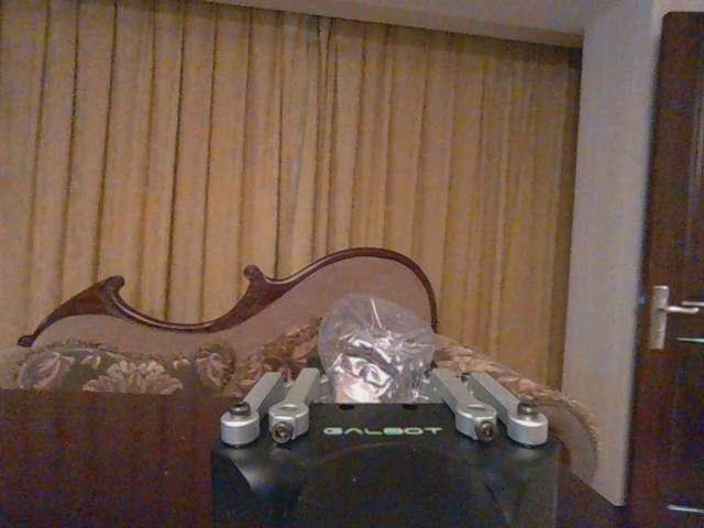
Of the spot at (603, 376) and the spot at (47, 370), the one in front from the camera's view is the spot at (47, 370).
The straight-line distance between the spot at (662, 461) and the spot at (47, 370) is 2.24 m.
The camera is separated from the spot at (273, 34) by 2.31 m.
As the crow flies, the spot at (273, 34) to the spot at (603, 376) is 2.34 m.
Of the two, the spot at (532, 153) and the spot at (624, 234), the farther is the spot at (532, 153).
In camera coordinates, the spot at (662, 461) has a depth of 1.61 m.
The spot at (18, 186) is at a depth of 2.17 m.
